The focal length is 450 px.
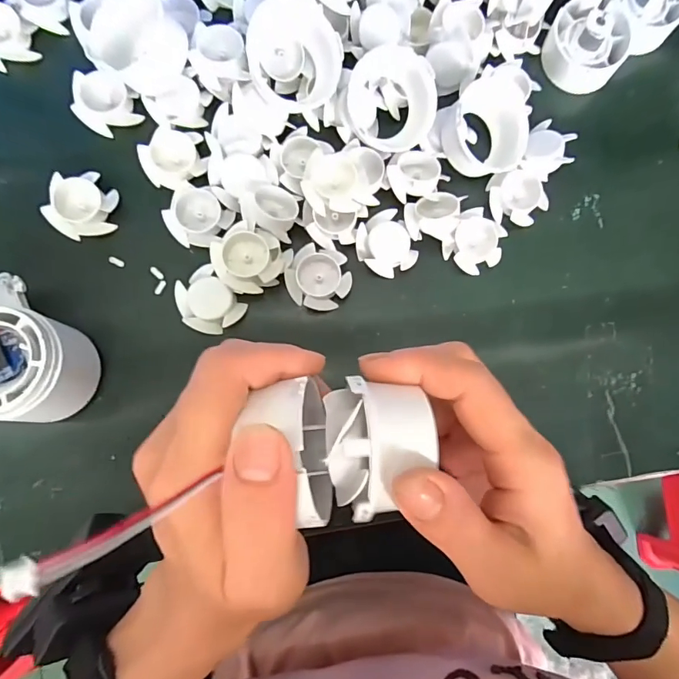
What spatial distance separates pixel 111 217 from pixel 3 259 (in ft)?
0.23

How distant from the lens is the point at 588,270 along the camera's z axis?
301 mm

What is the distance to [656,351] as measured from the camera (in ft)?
0.95

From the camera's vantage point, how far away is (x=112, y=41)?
0.30 metres

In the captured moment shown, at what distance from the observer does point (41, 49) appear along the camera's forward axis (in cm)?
32.6

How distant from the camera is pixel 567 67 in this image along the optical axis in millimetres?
306

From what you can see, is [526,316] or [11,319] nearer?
[11,319]

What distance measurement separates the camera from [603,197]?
30.8 cm

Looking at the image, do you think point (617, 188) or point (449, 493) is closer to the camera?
point (449, 493)

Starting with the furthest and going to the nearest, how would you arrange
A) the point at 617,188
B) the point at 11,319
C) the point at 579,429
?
the point at 617,188 > the point at 579,429 > the point at 11,319

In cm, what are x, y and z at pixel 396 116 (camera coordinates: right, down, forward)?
(4.0, -14.8, 30.8)

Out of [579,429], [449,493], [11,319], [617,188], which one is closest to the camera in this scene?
[449,493]

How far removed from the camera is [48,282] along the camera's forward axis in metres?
0.30

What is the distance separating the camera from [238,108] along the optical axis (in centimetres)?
29.9

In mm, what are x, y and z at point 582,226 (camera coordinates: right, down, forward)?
(173, -79, 306)

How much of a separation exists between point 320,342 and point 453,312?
92 millimetres

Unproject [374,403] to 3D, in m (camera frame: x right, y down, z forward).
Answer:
(0.013, 0.023, 0.155)

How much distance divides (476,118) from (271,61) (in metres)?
0.14

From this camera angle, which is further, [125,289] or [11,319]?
[125,289]

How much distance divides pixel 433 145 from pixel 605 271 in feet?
0.48

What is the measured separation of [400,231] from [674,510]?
966mm

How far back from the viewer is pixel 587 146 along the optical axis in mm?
318

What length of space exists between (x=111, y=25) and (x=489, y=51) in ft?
0.79
